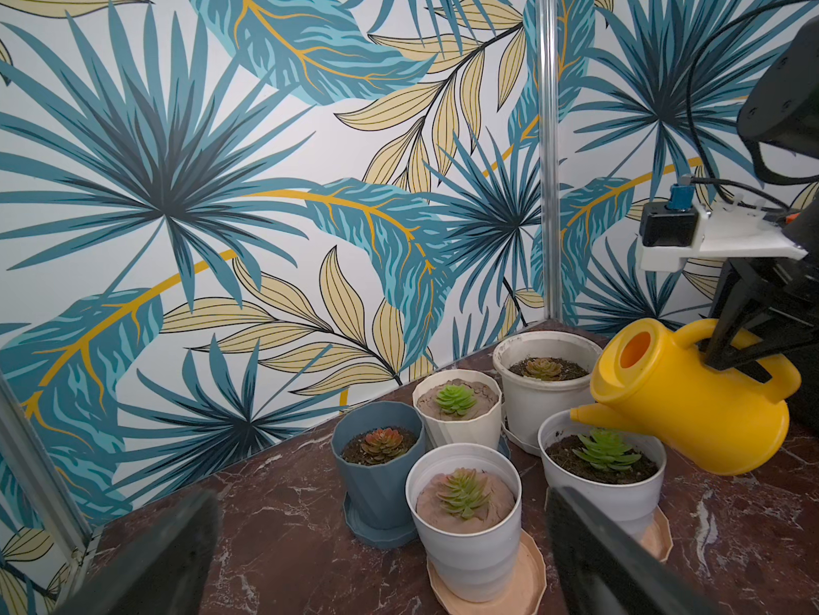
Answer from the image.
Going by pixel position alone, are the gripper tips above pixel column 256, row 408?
No.
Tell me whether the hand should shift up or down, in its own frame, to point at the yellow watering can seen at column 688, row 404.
Move down.
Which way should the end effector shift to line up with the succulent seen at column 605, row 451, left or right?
My answer: right.
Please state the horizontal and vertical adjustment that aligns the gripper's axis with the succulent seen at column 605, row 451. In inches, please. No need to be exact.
It's 10 in to the right and 9 in down in the gripper's frame.
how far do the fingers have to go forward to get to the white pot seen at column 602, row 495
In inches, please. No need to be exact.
Estimated 7 in.
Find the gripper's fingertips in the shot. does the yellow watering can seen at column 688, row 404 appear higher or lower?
The yellow watering can seen at column 688, row 404 is higher in the shot.
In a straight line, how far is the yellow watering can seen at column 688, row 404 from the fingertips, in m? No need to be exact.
It measures 0.35 m.
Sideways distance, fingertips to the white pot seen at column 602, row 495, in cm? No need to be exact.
23 cm to the right, roughly.
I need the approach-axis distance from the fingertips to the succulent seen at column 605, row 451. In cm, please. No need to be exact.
23 cm.
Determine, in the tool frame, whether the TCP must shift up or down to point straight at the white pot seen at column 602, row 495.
It's down.
